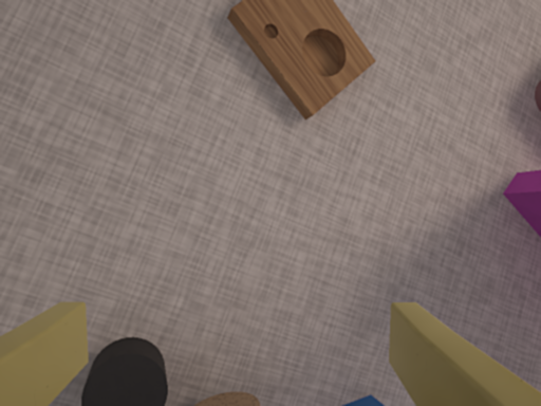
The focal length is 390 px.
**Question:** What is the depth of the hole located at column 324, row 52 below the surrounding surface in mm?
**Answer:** Around 11 mm.

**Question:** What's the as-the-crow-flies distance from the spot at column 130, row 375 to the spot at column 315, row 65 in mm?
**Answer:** Around 224 mm.

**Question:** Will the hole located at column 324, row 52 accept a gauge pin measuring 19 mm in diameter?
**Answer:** Yes.

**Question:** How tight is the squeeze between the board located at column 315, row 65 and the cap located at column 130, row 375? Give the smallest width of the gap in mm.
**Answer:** Around 174 mm.

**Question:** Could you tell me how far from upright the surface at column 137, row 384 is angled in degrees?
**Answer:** Around 90°.

